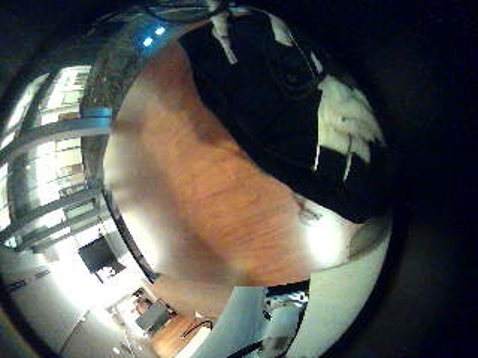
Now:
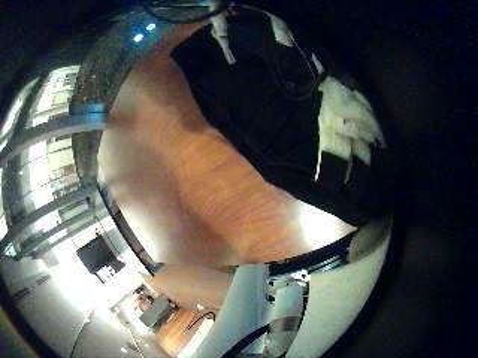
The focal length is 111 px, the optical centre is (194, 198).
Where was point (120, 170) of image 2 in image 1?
[125, 176]
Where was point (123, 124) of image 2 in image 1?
[131, 128]
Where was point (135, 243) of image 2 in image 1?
[135, 249]
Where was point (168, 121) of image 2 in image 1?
[176, 128]
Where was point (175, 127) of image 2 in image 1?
[184, 134]
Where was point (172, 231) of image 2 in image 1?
[175, 243]
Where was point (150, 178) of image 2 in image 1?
[155, 186]
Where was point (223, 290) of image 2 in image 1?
[222, 301]
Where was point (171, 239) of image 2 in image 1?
[173, 251]
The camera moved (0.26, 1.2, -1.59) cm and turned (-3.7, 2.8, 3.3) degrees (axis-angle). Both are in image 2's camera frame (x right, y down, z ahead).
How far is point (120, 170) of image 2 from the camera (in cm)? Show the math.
Same point in image 1: (125, 176)
Lens distortion: too large to triangulate
Depth ≈ 34.6 cm
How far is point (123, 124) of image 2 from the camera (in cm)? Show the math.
Same point in image 1: (131, 128)
Lens distortion: too large to triangulate
Depth ≈ 25.8 cm
